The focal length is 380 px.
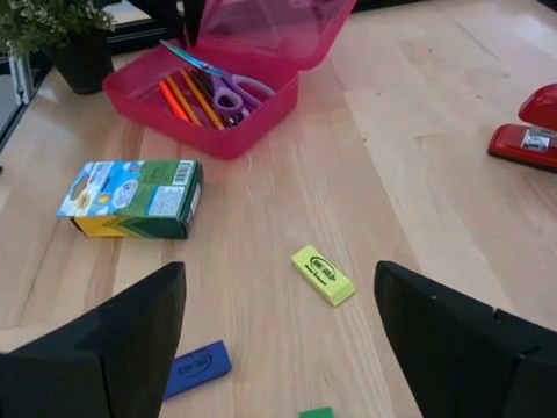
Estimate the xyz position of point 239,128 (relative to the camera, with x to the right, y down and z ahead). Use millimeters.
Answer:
(-38, -77, 360)

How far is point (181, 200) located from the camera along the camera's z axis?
1.014 feet

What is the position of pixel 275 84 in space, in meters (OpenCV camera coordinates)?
(-0.004, -0.143, 0.433)

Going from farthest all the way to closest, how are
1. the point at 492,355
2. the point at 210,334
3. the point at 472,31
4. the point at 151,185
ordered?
the point at 472,31 > the point at 151,185 > the point at 210,334 > the point at 492,355

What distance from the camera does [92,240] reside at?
32.1 centimetres

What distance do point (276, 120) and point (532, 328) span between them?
0.359 metres

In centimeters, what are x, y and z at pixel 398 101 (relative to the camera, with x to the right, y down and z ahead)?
(12.9, -11.7, 42.2)

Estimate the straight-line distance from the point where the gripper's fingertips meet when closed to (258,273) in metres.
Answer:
0.182

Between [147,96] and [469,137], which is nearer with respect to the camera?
[469,137]

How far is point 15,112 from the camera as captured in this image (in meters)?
0.487

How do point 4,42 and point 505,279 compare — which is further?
point 4,42

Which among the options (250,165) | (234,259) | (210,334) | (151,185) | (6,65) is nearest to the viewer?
(210,334)

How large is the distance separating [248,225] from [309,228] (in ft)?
0.166

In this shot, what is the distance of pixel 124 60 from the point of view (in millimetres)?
557

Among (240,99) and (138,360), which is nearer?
(138,360)

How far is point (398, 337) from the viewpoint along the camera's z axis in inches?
3.77

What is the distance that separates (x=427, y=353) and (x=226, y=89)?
0.390m

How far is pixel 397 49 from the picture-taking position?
0.496 meters

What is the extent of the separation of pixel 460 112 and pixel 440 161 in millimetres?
82

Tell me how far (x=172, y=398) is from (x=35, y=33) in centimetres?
39.3

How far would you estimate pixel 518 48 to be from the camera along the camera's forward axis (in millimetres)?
469

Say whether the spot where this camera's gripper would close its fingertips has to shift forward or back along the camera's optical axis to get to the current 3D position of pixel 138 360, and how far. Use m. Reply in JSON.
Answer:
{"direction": "back", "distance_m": 0.040}

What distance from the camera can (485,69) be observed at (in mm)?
448

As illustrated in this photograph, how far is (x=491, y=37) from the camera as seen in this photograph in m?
0.492

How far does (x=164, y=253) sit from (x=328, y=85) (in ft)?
0.930

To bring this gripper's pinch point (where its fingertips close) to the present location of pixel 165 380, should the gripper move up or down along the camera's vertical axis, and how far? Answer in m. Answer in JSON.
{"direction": "down", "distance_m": 0.022}

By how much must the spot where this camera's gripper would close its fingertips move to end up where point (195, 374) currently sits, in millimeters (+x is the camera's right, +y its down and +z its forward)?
(-53, 86, 124)
